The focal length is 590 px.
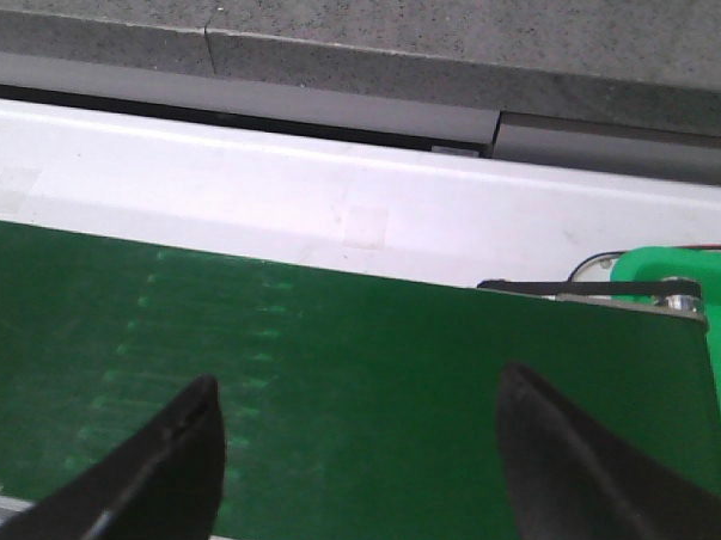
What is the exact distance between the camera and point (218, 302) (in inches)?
12.59

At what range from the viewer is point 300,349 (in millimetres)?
306

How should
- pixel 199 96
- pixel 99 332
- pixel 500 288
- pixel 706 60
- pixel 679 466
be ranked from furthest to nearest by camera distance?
pixel 199 96 → pixel 706 60 → pixel 500 288 → pixel 99 332 → pixel 679 466

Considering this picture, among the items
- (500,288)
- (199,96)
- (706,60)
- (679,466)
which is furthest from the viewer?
(199,96)

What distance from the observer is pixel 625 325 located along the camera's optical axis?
316 millimetres

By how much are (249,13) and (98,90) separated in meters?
0.159

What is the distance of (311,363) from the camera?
30.1cm

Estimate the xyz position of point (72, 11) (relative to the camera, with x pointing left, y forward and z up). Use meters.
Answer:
(0.211, 0.428, 0.190)

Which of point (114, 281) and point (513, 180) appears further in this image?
point (513, 180)

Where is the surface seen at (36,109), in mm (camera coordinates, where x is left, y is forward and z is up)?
(278, 503, 138)

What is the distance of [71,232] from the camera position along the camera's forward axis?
1.123 feet

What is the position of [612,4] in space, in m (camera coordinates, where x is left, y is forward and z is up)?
(-0.191, 0.447, 0.202)

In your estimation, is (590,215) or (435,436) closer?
(435,436)

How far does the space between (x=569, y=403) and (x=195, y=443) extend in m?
0.059

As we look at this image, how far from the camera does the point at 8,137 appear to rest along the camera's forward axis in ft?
1.589

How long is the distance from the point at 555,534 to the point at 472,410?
0.205 metres

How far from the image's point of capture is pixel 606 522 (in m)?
0.070

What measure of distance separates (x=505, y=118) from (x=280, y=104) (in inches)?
7.11

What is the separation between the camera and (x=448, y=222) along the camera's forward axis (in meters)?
0.443

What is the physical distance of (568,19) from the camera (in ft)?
1.425

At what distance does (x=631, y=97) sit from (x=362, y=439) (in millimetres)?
297

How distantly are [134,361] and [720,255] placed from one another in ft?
1.200

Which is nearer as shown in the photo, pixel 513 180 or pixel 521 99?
pixel 521 99
